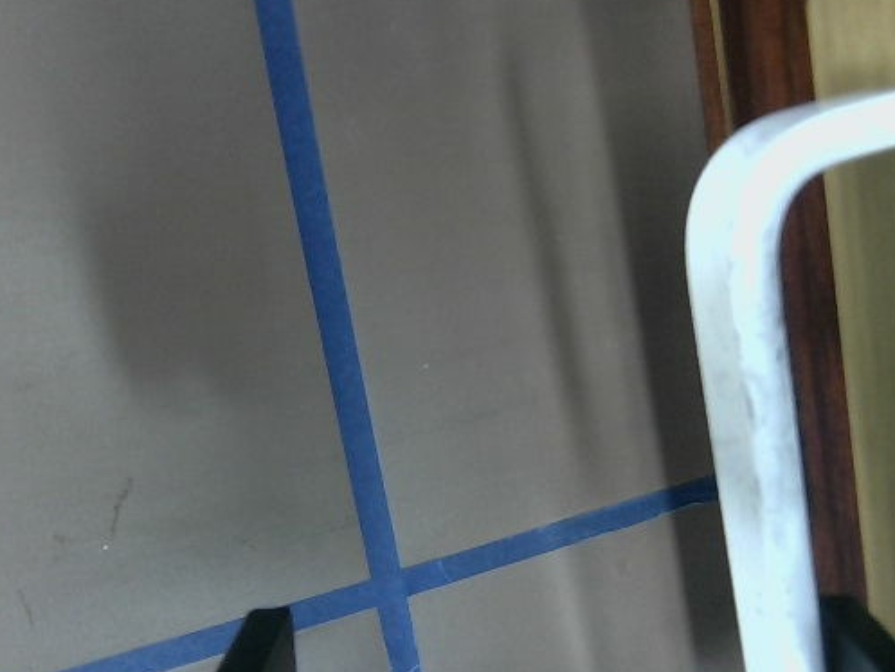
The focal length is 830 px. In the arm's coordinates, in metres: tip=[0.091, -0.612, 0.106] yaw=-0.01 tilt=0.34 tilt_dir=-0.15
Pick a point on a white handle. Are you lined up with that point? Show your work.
White handle: pixel (751, 182)
Where the gripper would land: (404, 452)
Offset right in the image ≈ 0.023 m
Offset up in the image ≈ 0.082 m
Image right, in the arm's axes = (cos(yaw), sin(yaw)) = (cos(-0.01), sin(-0.01)) = (1.000, -0.010)
Image up, in the arm's axes = (-sin(yaw), cos(yaw)) = (0.010, 1.000)
Move = offset right · image right + offset up · image up = 0.023 · (1.000, -0.010) + 0.082 · (0.010, 1.000) = (0.024, 0.082) m
New position = tip + move = (0.091, -0.612) + (0.024, 0.082) = (0.115, -0.530) m
Length of the move = √(0.024² + 0.082²) = 0.085 m
Lined up (within 0.02 m)? 0.085 ≥ 0.02, so no
